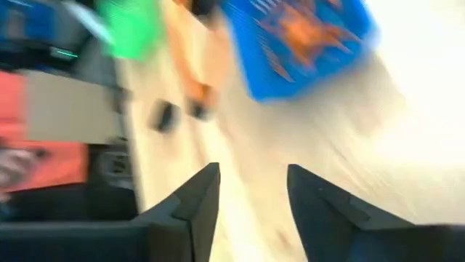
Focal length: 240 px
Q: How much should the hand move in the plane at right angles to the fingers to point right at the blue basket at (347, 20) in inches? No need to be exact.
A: 4 right, 3 up
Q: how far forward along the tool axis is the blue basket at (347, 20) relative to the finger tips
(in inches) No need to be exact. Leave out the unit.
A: 6
